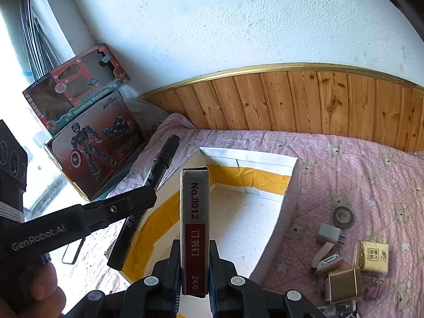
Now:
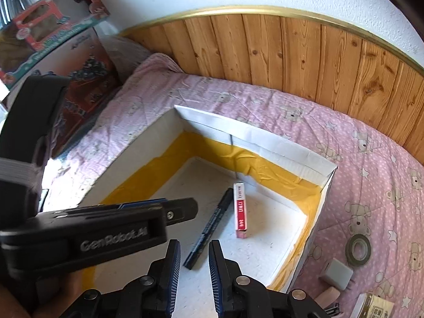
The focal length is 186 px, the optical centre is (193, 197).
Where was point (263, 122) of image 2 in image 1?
hidden
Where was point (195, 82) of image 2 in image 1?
[206, 134]
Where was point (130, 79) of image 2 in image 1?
[154, 136]
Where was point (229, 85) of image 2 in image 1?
[232, 133]
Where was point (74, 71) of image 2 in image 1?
[106, 128]
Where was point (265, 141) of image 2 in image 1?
[256, 157]
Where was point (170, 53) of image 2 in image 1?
[183, 113]
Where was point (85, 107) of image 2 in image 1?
[116, 160]
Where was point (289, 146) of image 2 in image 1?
[269, 155]
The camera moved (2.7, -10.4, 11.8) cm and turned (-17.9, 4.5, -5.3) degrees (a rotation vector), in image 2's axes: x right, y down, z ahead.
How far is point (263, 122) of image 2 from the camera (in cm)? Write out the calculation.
In image 1: hidden, so can't triangulate
Depth ≈ 34.8 cm
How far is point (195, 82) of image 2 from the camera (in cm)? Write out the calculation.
In image 1: (206, 134)
Lens distortion: too large to triangulate
Depth ≈ 49.6 cm
